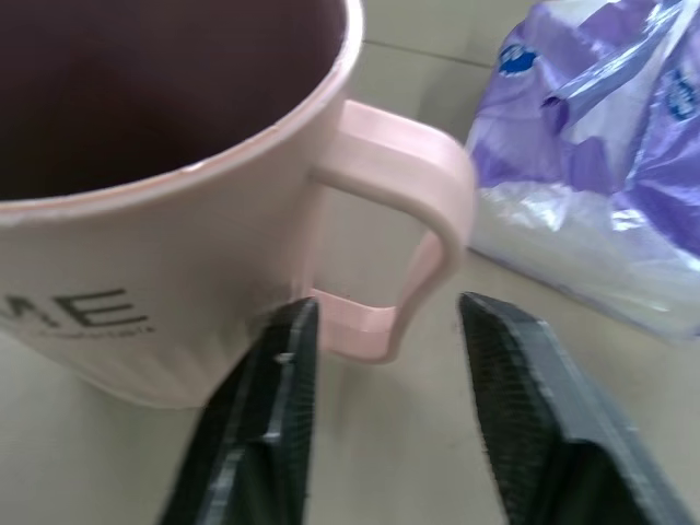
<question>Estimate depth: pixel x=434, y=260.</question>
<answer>~8.0 centimeters.</answer>
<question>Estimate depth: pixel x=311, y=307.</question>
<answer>~8.2 centimeters.</answer>
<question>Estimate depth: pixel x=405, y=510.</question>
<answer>~10.8 centimeters.</answer>
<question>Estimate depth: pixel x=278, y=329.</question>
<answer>~7.3 centimeters.</answer>
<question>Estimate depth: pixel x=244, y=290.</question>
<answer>~8.4 centimeters.</answer>
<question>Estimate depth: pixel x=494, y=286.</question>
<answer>~15.0 centimeters.</answer>
